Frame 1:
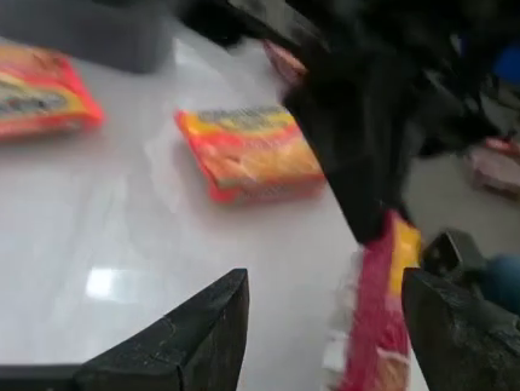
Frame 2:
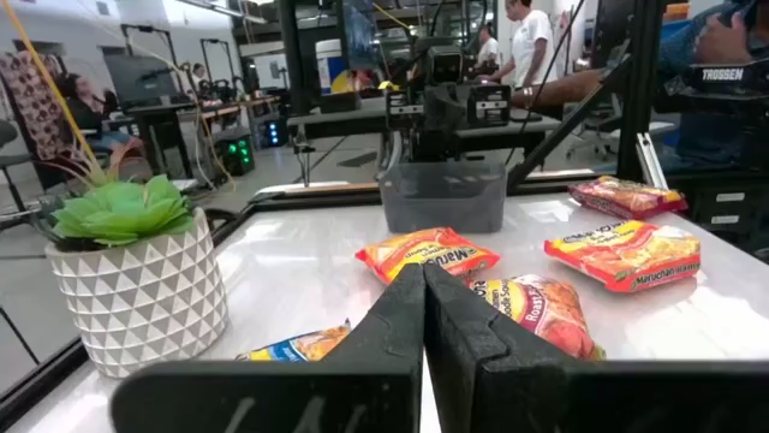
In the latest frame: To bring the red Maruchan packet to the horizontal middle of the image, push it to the left.
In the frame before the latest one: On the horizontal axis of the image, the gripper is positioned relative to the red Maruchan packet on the right.
